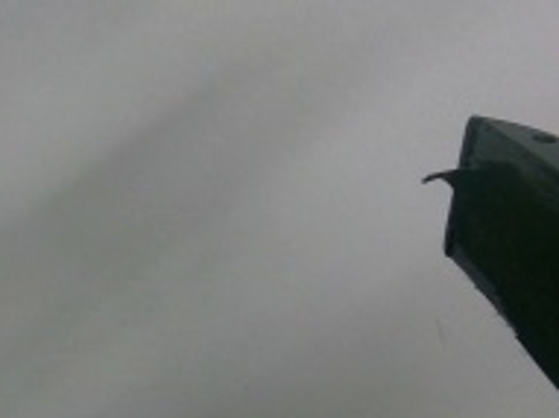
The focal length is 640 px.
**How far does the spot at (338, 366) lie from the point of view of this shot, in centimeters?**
About 19.0cm

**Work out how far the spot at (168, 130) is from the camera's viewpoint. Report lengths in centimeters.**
About 17.6cm

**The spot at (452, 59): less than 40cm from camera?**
Yes

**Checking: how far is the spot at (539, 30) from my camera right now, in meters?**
About 0.195m

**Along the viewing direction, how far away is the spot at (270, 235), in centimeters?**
About 18.4cm

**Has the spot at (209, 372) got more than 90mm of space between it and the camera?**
Yes

